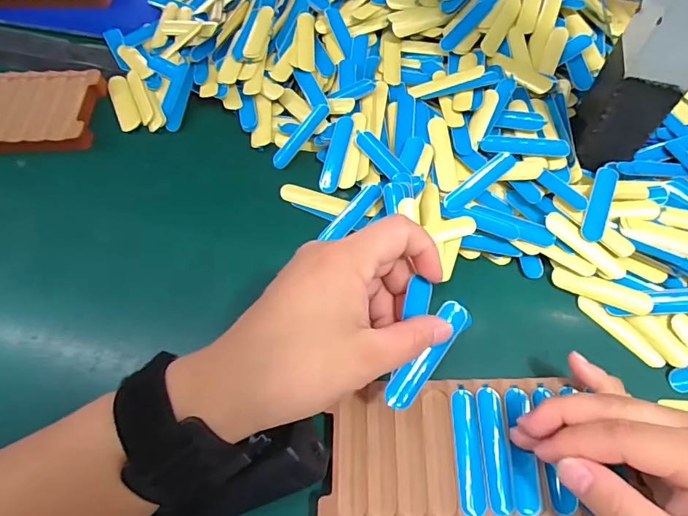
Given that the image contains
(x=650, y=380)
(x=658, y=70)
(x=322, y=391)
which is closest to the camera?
(x=322, y=391)

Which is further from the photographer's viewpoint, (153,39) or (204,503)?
(153,39)

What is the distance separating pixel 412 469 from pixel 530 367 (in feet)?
0.323

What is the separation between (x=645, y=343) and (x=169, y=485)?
0.278 m

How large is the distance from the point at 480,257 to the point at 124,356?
24.0 cm

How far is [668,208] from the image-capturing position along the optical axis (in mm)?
295

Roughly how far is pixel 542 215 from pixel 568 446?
15.4 cm

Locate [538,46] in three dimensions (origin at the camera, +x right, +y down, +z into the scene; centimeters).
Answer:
(15.9, -17.2, 33.7)

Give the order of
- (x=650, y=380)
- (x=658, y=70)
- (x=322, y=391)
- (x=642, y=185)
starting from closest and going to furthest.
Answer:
1. (x=322, y=391)
2. (x=658, y=70)
3. (x=650, y=380)
4. (x=642, y=185)

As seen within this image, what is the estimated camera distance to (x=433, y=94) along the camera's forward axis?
34.6 centimetres

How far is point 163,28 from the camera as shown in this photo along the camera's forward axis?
411 mm

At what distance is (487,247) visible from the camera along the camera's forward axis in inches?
11.97

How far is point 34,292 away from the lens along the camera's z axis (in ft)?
0.997

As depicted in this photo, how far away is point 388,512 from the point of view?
0.237 metres

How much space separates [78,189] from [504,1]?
0.376 meters

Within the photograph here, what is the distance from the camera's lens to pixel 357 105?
0.348 m

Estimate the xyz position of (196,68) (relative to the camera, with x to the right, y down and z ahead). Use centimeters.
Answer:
(-12.2, -16.2, 37.6)

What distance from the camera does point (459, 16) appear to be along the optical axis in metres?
0.363

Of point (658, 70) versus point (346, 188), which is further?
point (346, 188)

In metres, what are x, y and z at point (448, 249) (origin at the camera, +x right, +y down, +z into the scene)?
(0.073, -0.006, 0.298)

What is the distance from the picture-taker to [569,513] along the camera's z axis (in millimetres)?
229

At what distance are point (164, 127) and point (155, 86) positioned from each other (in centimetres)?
4.2

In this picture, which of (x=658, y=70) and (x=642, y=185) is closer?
(x=658, y=70)
